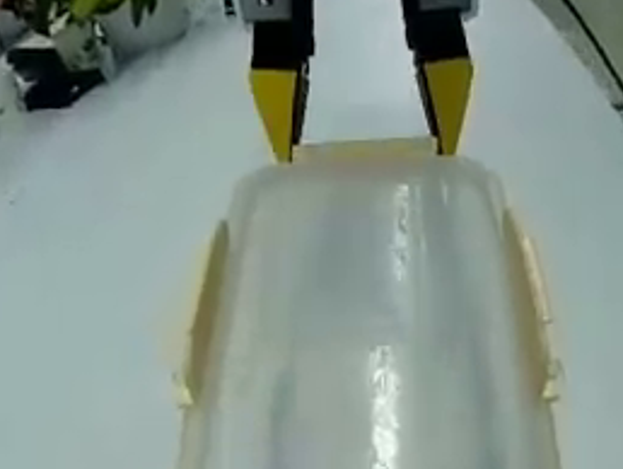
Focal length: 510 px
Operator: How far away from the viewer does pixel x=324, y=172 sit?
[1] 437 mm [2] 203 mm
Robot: 2
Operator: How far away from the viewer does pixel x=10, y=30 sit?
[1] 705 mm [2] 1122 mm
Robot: 2
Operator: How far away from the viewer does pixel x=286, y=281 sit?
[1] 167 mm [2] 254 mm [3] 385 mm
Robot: 1
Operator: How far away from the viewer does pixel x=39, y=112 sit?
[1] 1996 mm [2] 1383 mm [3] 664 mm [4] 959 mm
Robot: 3
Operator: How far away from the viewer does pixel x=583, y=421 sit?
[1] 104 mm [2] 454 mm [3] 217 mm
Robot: 3
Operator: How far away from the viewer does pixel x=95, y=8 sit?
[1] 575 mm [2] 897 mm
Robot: 1
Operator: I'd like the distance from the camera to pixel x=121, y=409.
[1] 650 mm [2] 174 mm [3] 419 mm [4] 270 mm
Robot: 4
